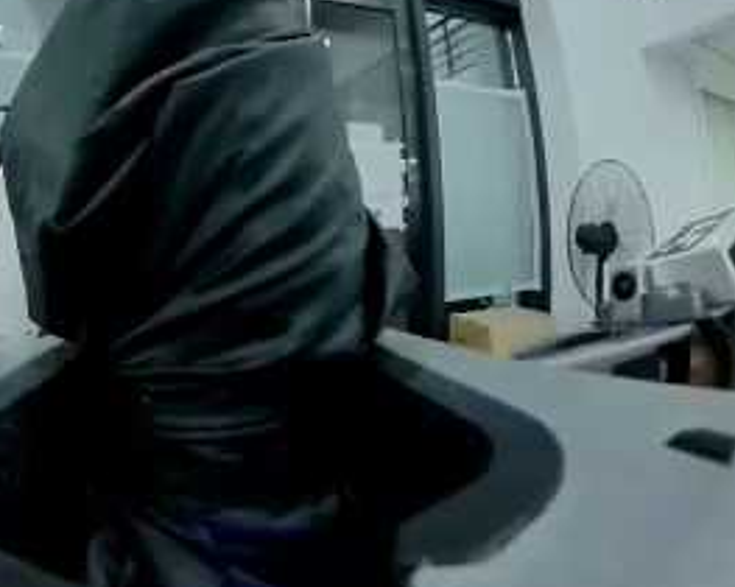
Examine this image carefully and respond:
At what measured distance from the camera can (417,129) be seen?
2218 mm

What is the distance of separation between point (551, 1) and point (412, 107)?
1.271m

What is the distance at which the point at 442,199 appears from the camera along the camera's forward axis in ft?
7.507

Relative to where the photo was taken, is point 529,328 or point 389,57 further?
point 529,328

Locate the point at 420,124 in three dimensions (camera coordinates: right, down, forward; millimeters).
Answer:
(318, -864, 2208)

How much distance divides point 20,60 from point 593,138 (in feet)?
10.581

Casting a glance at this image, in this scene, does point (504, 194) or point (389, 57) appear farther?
point (504, 194)

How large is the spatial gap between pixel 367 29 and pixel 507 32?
4.061ft

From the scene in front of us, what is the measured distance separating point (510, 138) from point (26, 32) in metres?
2.827

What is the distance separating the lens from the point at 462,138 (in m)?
2.439

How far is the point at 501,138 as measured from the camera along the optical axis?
8.596ft

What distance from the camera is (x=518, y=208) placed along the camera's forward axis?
2756 millimetres

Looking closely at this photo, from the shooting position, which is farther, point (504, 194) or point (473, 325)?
point (504, 194)

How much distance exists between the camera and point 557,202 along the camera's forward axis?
270.1cm

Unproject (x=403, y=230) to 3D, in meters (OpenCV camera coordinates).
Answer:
(0.191, -0.315, 2.272)

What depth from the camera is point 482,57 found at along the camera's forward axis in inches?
101.76

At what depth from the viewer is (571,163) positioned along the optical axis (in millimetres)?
2564

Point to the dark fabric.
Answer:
(202, 152)
